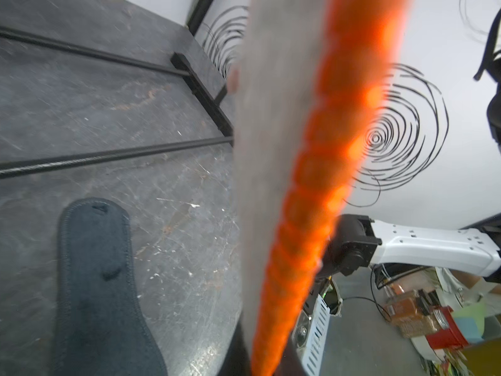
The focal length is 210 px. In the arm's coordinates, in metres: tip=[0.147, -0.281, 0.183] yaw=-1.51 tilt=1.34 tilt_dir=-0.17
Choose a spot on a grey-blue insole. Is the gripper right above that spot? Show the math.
Grey-blue insole: at (97, 276)
Spot straight below the gripper: (122, 359)
Offset right in the image ≈ -0.048 m
Offset up in the image ≈ 0.058 m
Image right, in the arm's axes = (cos(yaw), sin(yaw)) = (cos(-1.51), sin(-1.51)) = (0.061, -0.998)
Image up, in the arm's axes = (-sin(yaw), cos(yaw)) = (0.998, 0.061)
Move = offset right × image right + offset up × image up = -0.048 × (0.061, -0.998) + 0.058 × (0.998, 0.061) = (0.055, 0.051) m
New position = tip + move = (0.147, -0.281) + (0.055, 0.051) = (0.202, -0.230) m
Distance to move = √(0.055² + 0.051²) = 0.075 m
Lined up (within 0.02 m)? 0.075 ≥ 0.02, so no
